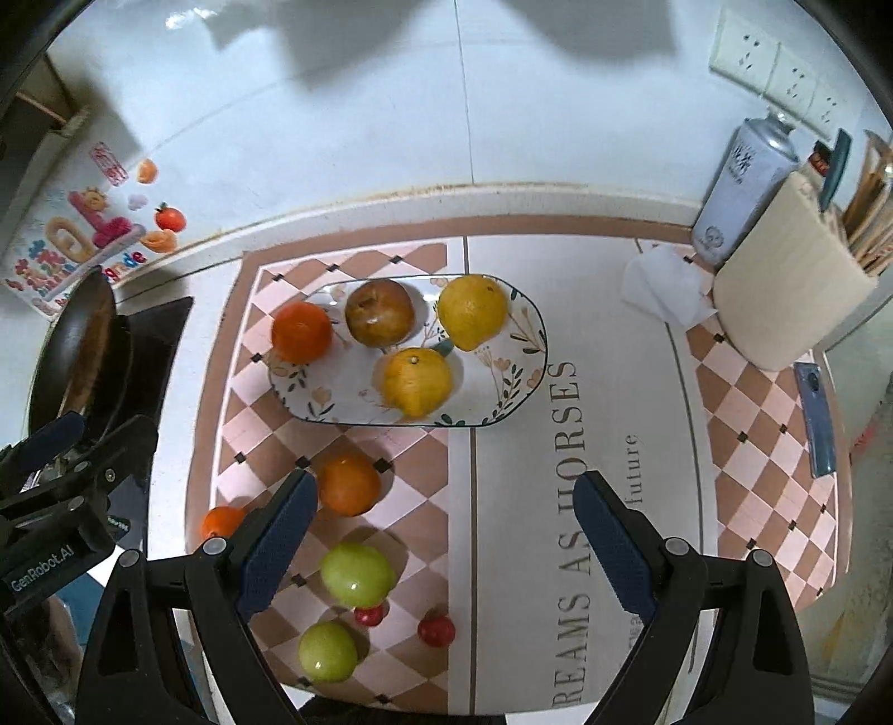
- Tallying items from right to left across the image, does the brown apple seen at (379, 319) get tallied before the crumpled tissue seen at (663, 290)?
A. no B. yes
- A
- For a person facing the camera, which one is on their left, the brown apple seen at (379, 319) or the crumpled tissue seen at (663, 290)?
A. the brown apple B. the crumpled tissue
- B
